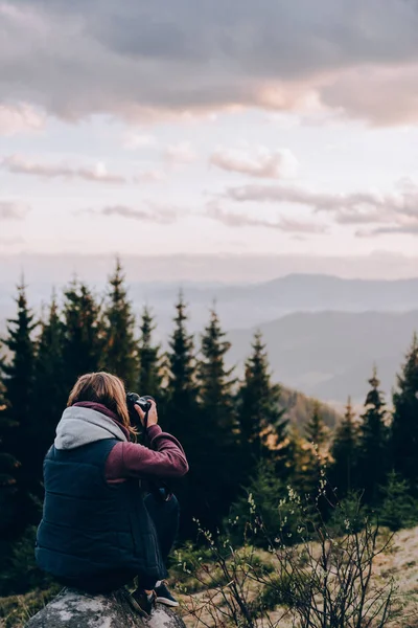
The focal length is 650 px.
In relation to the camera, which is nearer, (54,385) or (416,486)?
(416,486)

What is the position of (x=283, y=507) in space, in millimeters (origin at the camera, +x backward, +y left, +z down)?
(-13094, -1503, 3877)

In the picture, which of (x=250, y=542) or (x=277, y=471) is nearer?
(x=250, y=542)

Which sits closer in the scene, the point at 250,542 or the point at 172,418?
the point at 250,542

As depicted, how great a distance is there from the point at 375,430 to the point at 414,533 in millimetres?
20056

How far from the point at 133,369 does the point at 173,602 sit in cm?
2821

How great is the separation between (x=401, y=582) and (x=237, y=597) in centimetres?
498

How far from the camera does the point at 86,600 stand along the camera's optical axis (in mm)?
4387

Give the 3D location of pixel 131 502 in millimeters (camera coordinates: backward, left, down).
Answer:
(-4281, 512, 1240)

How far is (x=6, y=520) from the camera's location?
24266mm

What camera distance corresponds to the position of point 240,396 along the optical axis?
32.1 m

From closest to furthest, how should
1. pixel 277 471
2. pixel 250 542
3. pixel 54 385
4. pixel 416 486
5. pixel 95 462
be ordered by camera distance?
1. pixel 95 462
2. pixel 250 542
3. pixel 416 486
4. pixel 54 385
5. pixel 277 471

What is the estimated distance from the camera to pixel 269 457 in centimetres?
2933

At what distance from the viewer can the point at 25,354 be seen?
91.2 ft

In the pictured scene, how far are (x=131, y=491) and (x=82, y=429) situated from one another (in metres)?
0.55

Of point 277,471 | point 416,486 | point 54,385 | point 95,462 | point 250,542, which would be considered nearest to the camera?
point 95,462

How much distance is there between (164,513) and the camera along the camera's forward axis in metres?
4.83

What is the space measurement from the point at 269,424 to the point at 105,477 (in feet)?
92.2

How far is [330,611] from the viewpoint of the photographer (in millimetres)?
4176

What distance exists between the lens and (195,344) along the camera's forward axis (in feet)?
103

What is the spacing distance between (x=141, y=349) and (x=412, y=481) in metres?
21.0

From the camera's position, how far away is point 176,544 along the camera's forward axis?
16812mm

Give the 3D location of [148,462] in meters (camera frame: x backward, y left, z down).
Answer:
(-4.18, 0.39, 0.95)
